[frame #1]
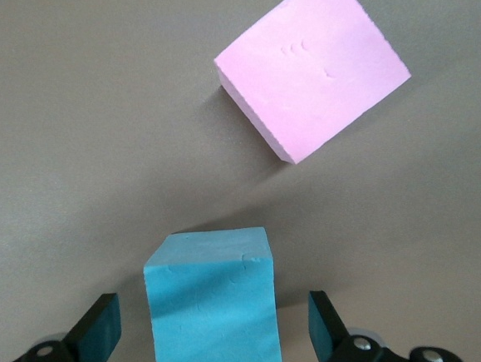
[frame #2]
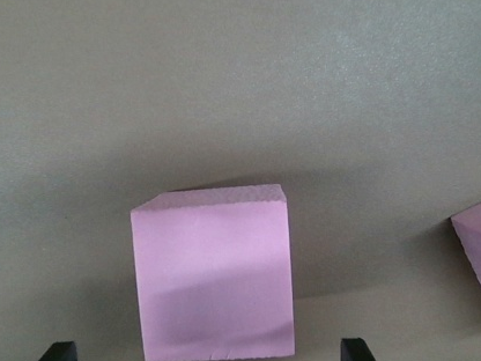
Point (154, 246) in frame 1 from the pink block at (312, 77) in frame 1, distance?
5.5 in.
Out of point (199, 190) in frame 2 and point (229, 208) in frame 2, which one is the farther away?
Point (199, 190) in frame 2.
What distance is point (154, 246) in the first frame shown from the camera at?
8.1 in.
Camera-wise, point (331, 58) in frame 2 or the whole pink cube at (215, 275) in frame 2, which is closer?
The whole pink cube at (215, 275) in frame 2.
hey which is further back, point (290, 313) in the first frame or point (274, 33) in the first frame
Point (290, 313) in the first frame.
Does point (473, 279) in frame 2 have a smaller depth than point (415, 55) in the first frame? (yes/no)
No.
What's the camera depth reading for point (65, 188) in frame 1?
8.0 in.
